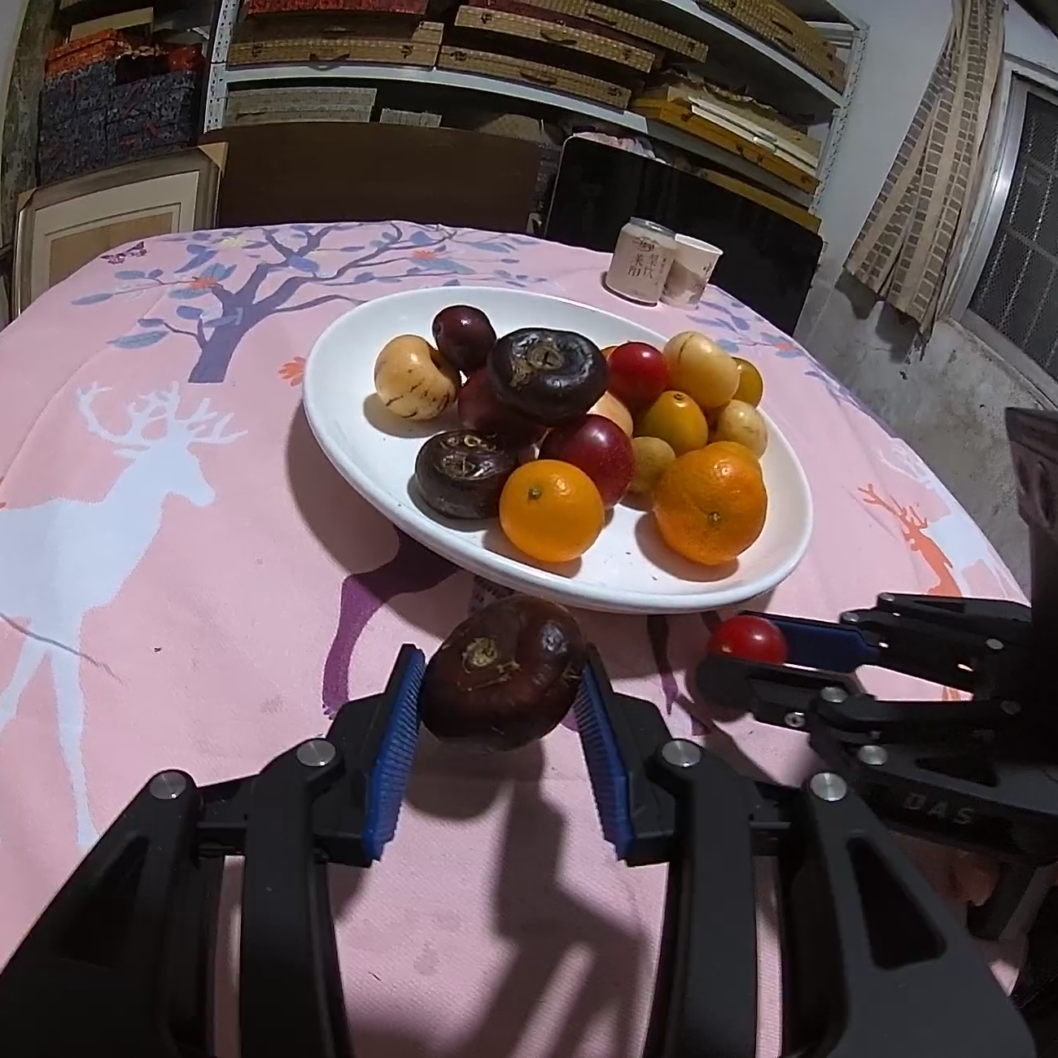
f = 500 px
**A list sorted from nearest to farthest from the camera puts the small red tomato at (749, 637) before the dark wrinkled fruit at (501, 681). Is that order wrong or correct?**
wrong

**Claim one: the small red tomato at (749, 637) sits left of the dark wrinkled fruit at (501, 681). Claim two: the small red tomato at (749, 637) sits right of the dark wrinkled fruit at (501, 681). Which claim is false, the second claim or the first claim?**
the first claim

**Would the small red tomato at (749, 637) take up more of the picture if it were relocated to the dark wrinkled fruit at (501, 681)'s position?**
yes

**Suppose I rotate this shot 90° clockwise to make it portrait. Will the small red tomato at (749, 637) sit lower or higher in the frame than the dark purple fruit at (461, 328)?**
lower

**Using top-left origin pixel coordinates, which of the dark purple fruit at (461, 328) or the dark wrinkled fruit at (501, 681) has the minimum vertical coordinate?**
the dark purple fruit

